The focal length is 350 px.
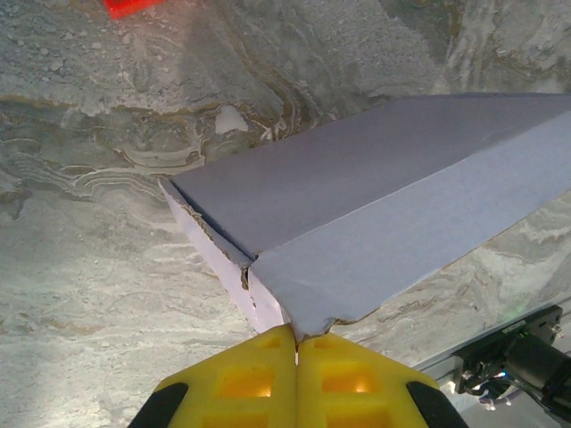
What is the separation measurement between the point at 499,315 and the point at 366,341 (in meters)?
0.216

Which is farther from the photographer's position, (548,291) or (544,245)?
(548,291)

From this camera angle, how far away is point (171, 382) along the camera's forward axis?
6.3 cm

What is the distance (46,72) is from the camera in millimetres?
180

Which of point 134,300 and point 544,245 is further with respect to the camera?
point 544,245

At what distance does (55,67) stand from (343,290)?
0.189m

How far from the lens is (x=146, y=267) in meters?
0.235

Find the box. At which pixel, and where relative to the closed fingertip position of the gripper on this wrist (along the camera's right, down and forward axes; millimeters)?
(375,196), offset (28, -41, 26)

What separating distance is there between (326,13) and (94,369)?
291mm

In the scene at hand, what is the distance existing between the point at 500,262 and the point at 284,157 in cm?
34.7

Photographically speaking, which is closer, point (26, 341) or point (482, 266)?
point (26, 341)

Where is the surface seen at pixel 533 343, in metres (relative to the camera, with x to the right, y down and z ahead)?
(0.315, 0.167, 0.448)

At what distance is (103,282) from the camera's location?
22.6 cm

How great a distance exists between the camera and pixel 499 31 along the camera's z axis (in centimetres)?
29.9

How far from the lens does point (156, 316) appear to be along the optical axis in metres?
0.249

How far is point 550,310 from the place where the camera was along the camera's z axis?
49.6 cm

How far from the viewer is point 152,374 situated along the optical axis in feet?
0.862

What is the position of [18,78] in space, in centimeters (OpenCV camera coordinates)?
(-13.8, -6.9, 17.6)
